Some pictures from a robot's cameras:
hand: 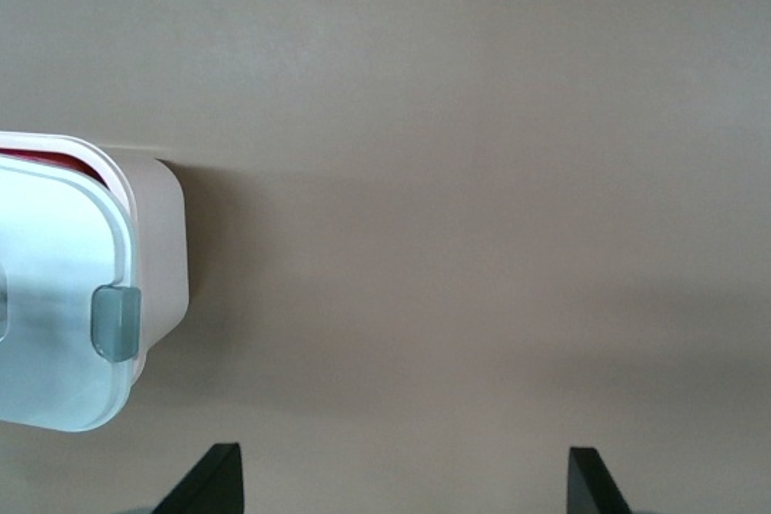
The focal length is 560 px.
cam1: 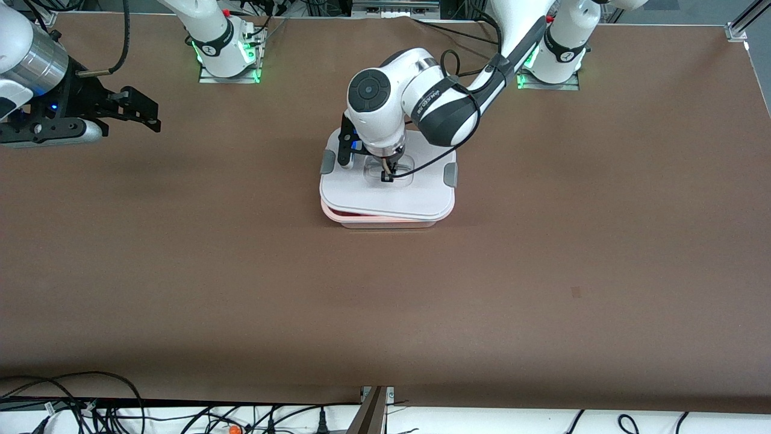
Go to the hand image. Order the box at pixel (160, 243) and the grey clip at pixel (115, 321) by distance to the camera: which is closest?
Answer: It looks like the grey clip is nearer.
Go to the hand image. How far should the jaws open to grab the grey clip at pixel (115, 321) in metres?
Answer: Around 0.038 m, I'd say.
